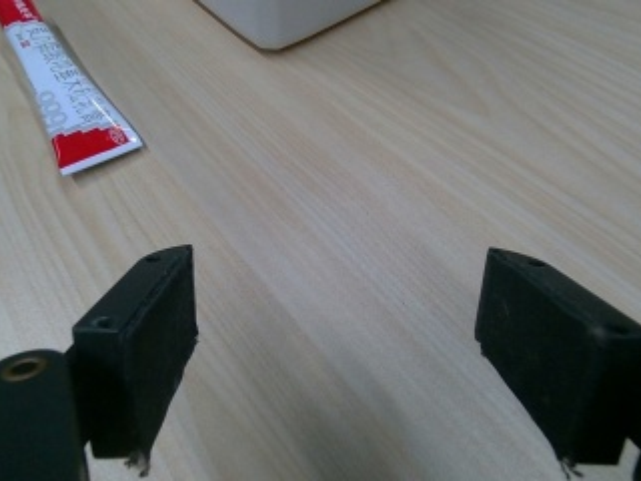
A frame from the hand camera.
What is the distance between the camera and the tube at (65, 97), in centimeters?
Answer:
18.2 cm
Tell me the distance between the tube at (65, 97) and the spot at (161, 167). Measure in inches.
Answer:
2.1 in
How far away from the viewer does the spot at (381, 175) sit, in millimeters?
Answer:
183 mm
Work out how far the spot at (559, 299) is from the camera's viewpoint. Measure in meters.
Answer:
0.077 m
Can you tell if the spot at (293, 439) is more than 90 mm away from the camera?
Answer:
Yep
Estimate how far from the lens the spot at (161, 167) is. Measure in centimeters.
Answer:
18.0 cm
